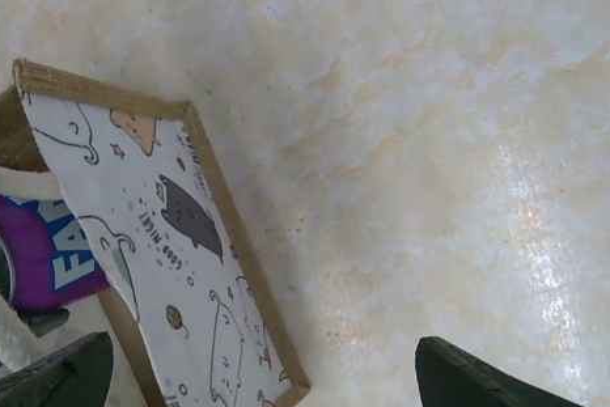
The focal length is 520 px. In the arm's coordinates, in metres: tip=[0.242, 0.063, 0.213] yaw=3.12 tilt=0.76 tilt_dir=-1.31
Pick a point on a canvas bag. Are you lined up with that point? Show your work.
Canvas bag: at (20, 130)
Spot straight below the gripper: (347, 263)
Gap right in the picture: about -0.126 m
Gap up in the picture: about 0.071 m
Picture right, in the arm's axes = (cos(yaw), sin(yaw)) = (cos(3.12), sin(3.12)) = (-1.000, 0.022)
Picture up, in the arm's axes = (-sin(yaw), cos(yaw)) = (-0.022, -1.000)
Move = gap right * picture right + gap up * picture up = -0.126 * (-1.000, 0.022) + 0.071 * (-0.022, -1.000) = (0.124, -0.074) m
Goal = tip + move = (0.242, 0.063) + (0.124, -0.074) = (0.366, -0.011) m
Length of the move = sqrt(0.124^2 + (-0.074)^2) = 0.144 m
Lined up (within 0.02 m)? 0.144 >= 0.02, so no
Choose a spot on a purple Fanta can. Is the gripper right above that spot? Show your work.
Purple Fanta can: at (55, 270)
Spot straight below the gripper: (347, 263)
Gap right in the picture: about -0.115 m
Gap up in the picture: about 0.010 m
Picture right, in the arm's axes = (cos(yaw), sin(yaw)) = (cos(3.12), sin(3.12)) = (-1.000, 0.022)
Picture up, in the arm's axes = (-sin(yaw), cos(yaw)) = (-0.022, -1.000)
Move = gap right * picture right + gap up * picture up = -0.115 * (-1.000, 0.022) + 0.010 * (-0.022, -1.000) = (0.115, -0.013) m
Goal = tip + move = (0.242, 0.063) + (0.115, -0.013) = (0.357, 0.050) m
Length of the move = sqrt(0.115^2 + (-0.013)^2) = 0.116 m
Lined up (within 0.02 m)? 0.116 >= 0.02, so no
